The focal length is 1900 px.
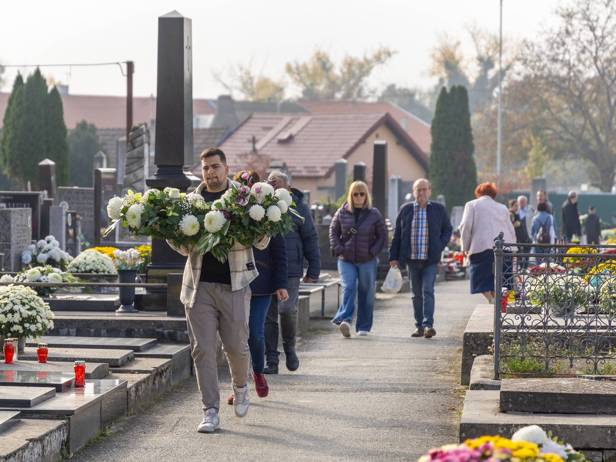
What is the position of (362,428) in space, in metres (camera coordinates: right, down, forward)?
(0.36, 1.32, 12.66)

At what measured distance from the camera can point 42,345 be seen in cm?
1411

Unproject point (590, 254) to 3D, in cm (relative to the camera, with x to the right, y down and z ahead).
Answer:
(190, 16, 1278)

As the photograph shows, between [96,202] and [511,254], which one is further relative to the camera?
[96,202]

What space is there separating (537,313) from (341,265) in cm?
808

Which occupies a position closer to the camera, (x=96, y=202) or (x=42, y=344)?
(x=42, y=344)

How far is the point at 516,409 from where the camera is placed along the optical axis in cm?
1135

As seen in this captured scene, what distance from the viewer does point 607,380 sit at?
12559mm

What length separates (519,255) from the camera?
1328 centimetres

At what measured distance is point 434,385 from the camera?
52.3 feet

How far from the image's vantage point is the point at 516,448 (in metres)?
6.16

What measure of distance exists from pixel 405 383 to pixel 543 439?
9.49m

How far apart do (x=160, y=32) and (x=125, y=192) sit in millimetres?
20067

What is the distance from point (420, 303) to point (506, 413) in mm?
10418

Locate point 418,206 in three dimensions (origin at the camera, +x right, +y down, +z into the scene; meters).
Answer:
(1.26, -0.28, 21.63)

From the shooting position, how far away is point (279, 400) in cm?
1450

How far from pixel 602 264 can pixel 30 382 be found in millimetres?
4578

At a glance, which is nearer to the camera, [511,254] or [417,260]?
[511,254]

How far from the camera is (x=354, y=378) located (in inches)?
651

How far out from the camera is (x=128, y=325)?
17.3 metres

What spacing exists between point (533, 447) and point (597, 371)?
6.98 m

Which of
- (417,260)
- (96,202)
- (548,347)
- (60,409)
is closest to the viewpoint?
(60,409)

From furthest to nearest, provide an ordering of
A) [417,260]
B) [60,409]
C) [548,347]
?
1. [417,260]
2. [548,347]
3. [60,409]
